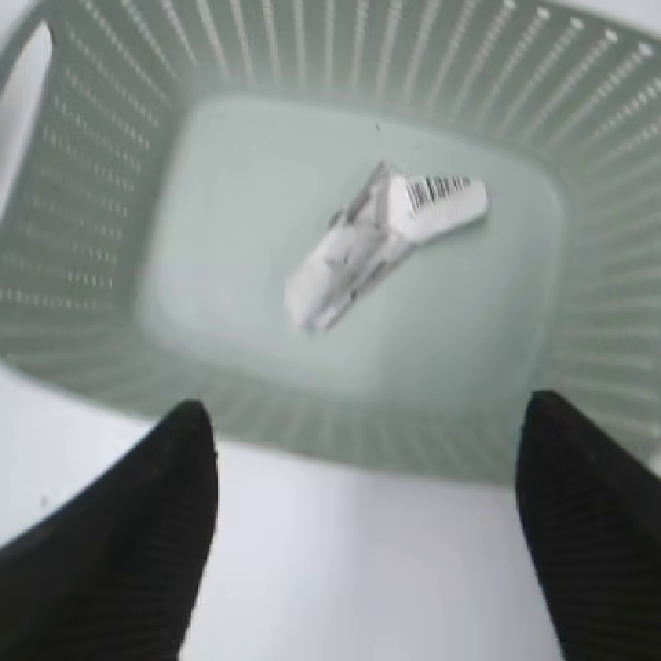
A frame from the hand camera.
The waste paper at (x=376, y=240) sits sixteen centimetres from the gripper's fingertips.
